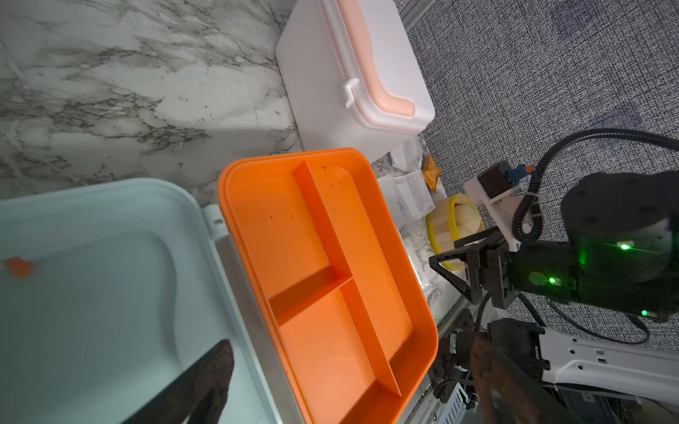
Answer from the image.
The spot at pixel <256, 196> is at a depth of 18.6 centimetres.
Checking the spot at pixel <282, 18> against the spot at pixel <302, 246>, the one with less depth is the spot at pixel <302, 246>.
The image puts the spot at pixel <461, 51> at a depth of 63.7 centimetres.
